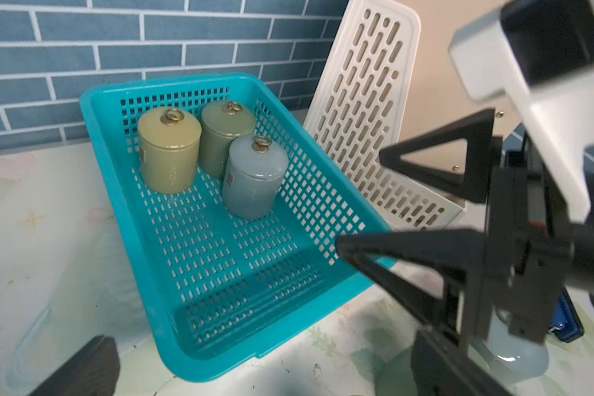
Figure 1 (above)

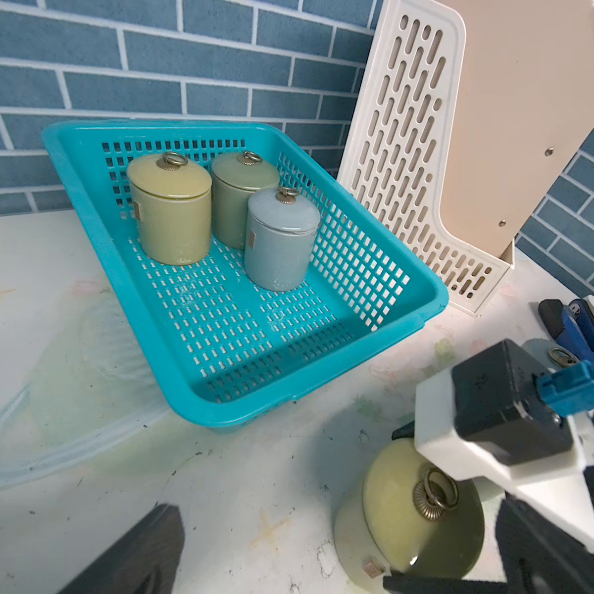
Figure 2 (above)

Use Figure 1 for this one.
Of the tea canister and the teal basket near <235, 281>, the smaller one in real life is the tea canister.
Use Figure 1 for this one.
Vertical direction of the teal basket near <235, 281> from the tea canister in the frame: down
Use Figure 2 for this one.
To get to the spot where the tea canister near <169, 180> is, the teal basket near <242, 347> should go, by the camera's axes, 7.0 centimetres to the left, 15.9 centimetres up and 1.3 centimetres back.
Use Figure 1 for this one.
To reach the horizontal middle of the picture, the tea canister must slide right.
